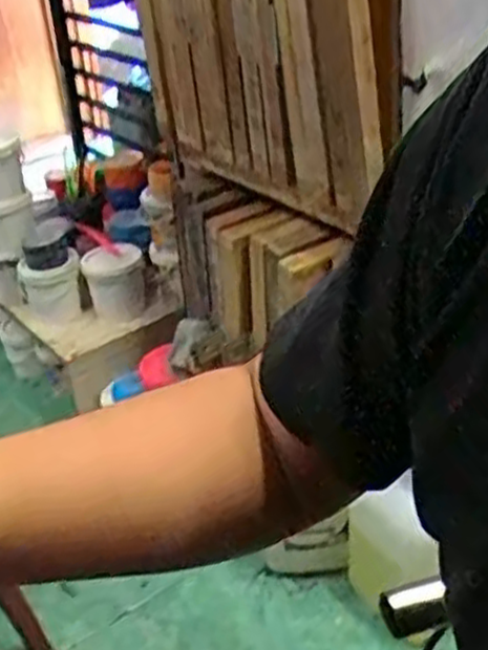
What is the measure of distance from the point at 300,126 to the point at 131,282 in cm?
63.1

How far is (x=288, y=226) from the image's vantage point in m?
1.283

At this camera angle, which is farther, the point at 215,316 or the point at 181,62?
the point at 215,316

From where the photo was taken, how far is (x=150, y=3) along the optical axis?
1293mm

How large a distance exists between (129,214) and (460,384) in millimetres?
1426

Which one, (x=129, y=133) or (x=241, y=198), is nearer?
(x=241, y=198)

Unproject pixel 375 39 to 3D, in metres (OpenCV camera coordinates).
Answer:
(0.159, -0.348, 0.963)

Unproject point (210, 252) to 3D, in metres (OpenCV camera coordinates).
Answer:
(-0.057, -0.124, 1.351)

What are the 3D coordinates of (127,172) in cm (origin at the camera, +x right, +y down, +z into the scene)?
(-26.5, -34.7, 180.8)

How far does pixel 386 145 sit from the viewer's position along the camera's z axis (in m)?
1.034

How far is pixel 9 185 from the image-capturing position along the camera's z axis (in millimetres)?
1572

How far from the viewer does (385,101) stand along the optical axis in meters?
1.006

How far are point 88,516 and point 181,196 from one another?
1202 millimetres

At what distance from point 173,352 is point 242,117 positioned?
44.5 cm

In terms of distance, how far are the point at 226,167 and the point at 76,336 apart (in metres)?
0.505

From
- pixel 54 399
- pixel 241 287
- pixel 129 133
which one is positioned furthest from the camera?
pixel 129 133

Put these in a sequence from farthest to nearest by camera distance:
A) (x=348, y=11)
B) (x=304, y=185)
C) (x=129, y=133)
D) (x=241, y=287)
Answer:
(x=129, y=133)
(x=241, y=287)
(x=304, y=185)
(x=348, y=11)

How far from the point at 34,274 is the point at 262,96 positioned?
26.96 inches

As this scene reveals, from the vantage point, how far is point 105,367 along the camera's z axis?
1.610 metres

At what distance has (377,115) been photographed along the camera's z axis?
3.321 ft

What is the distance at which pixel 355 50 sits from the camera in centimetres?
96.6

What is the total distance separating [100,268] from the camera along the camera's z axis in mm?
1633

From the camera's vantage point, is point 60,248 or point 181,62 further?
point 60,248
